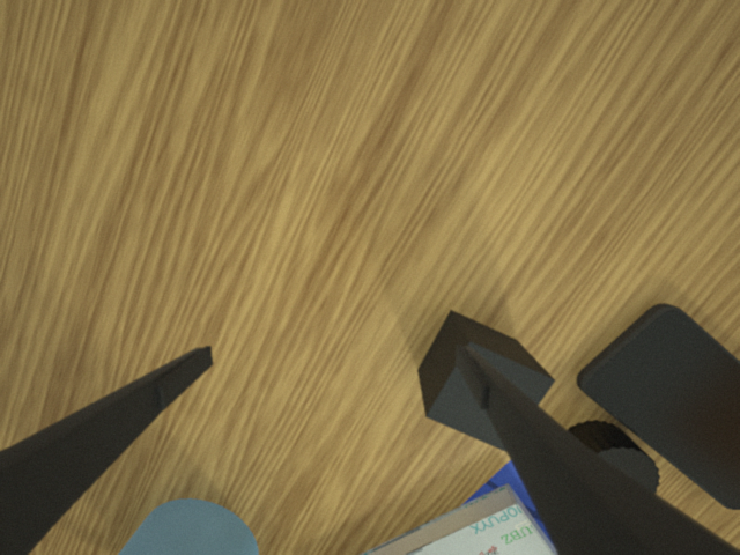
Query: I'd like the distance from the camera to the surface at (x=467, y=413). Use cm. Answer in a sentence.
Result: The distance from the camera to the surface at (x=467, y=413) is 14.8 cm.
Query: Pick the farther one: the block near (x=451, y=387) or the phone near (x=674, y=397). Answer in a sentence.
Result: When the block near (x=451, y=387) and the phone near (x=674, y=397) are compared by camera distance, the farther is the phone.
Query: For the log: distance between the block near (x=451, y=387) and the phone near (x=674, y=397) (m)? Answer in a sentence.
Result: The actual distance between the block near (x=451, y=387) and the phone near (x=674, y=397) is close to 0.141 m.
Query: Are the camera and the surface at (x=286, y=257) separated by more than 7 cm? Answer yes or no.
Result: Yes
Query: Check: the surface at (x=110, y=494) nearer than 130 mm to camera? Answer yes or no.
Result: No
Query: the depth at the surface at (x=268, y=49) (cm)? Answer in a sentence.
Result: In this image, the depth of the surface at (x=268, y=49) is roughly 15.6 cm.
